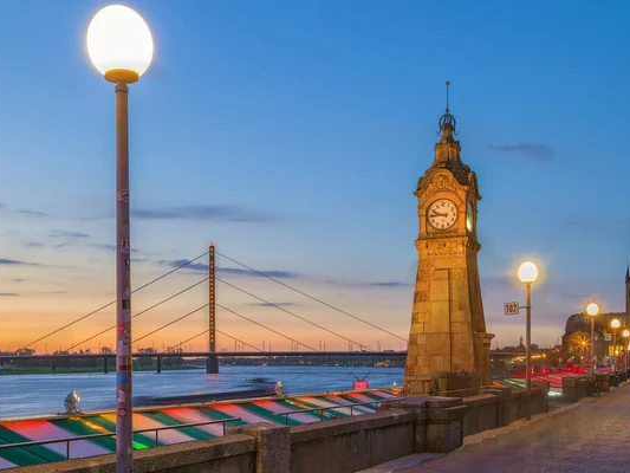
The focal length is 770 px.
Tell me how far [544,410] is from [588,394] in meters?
11.9

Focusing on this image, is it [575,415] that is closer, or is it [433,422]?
[433,422]

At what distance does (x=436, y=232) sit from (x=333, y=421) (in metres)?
14.4

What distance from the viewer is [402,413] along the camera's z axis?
1410cm

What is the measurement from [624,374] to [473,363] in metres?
40.9

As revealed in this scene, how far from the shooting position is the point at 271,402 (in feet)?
101

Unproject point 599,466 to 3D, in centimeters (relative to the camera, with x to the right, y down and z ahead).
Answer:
(491, 396, 1314)

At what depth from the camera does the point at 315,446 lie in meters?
11.3

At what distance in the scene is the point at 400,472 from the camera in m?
12.3

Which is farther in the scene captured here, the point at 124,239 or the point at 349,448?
the point at 349,448

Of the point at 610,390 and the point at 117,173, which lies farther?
the point at 610,390

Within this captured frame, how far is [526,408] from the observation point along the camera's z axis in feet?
74.1

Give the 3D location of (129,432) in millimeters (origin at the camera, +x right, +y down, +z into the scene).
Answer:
(-1495, 1577, 6209)

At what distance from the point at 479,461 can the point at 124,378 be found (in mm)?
8872

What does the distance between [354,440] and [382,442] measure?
1.04m

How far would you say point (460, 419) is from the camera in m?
15.2

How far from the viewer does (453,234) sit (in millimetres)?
25382

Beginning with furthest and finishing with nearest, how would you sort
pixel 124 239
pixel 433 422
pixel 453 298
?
pixel 453 298 → pixel 433 422 → pixel 124 239

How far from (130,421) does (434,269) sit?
2008 centimetres

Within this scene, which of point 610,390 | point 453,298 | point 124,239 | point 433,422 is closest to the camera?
point 124,239

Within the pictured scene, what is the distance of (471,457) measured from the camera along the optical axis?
45.7 feet

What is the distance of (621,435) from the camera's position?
18.1 m

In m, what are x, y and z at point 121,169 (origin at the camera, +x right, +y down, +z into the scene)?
(-1.59, -0.55, 6.31)
